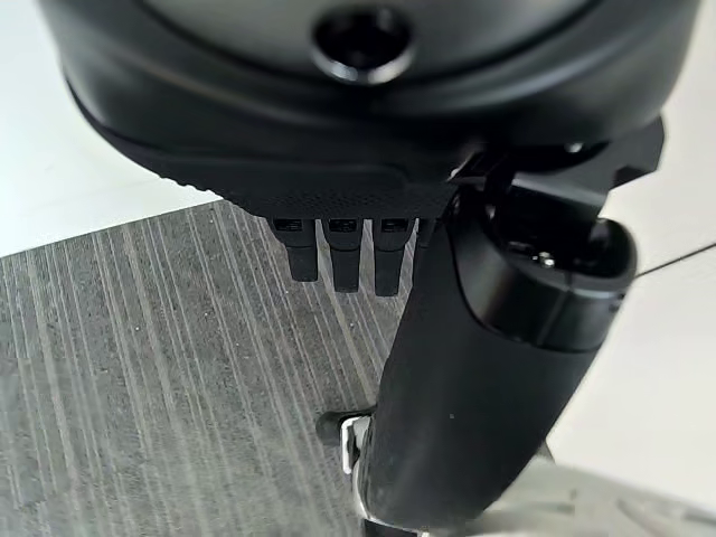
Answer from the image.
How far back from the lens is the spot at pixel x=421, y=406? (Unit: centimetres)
8.2 cm.
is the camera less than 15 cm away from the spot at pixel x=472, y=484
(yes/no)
Yes.
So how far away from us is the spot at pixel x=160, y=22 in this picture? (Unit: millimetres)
41 mm.
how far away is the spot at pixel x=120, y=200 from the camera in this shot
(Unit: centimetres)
56.0 cm.
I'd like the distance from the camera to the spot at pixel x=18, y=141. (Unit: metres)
0.392 m.
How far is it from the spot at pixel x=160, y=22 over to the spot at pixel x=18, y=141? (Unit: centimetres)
54.5 cm.
